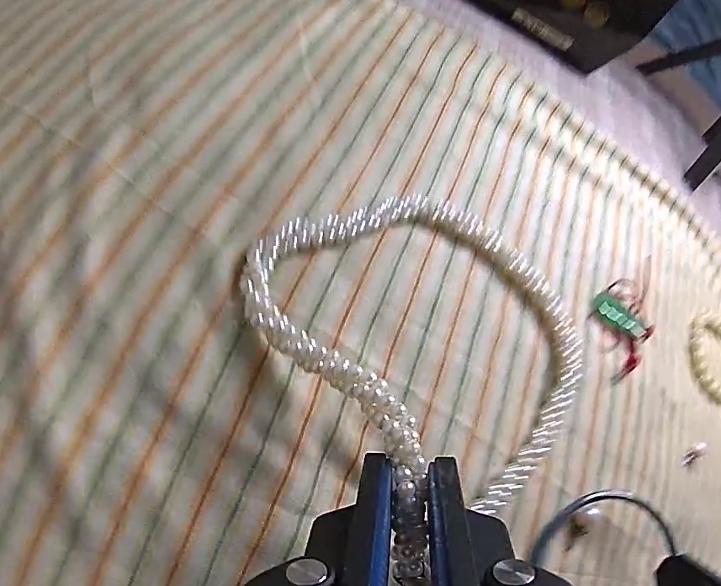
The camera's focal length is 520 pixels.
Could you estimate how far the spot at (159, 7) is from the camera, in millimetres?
approx. 182 mm
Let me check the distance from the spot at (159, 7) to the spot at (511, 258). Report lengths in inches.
approx. 7.2 in
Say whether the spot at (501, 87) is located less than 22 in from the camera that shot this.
yes
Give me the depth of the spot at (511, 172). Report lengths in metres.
approx. 0.233 m
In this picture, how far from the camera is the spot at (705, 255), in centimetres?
approx. 29.1 cm
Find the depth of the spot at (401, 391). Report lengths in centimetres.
approx. 16.5 cm
